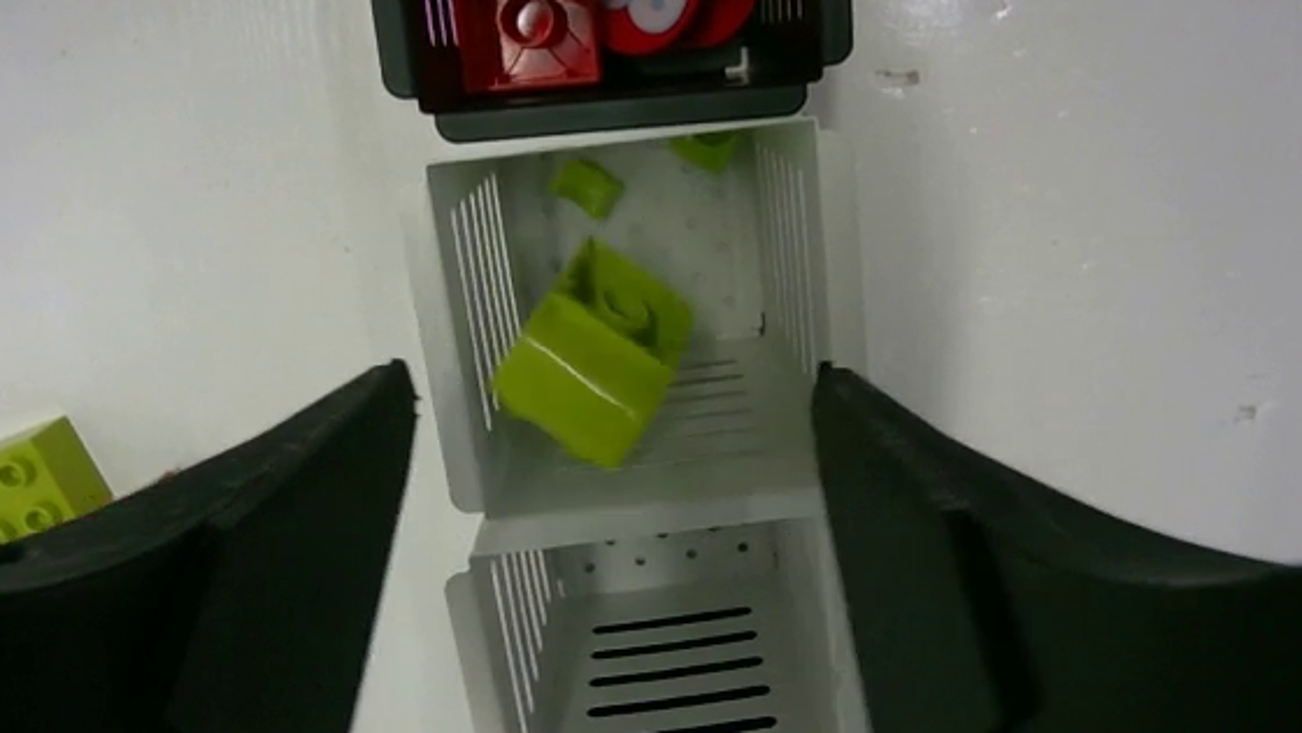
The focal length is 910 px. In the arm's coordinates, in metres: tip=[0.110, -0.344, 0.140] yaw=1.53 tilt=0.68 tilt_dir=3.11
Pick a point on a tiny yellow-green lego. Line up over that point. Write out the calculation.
Tiny yellow-green lego: at (29, 482)
Spot straight below the gripper: (628, 267)
Error right in the image ≈ -0.182 m
Error up in the image ≈ -0.065 m
Image right, in the arm's axes = (cos(yaw), sin(yaw)) = (cos(1.53), sin(1.53)) = (0.041, 0.999)
Image up, in the arm's axes = (-sin(yaw), cos(yaw)) = (-0.999, 0.041)
Move = error right × image right + error up × image up = -0.182 × (0.041, 0.999) + (-0.065) × (-0.999, 0.041) = (0.057, -0.184) m
New position = tip + move = (0.110, -0.344) + (0.057, -0.184) = (0.167, -0.528) m
Distance to move = √(0.057² + (-0.184)²) = 0.193 m
Already lined up (within 0.02 m)? 0.193 ≥ 0.02, so no
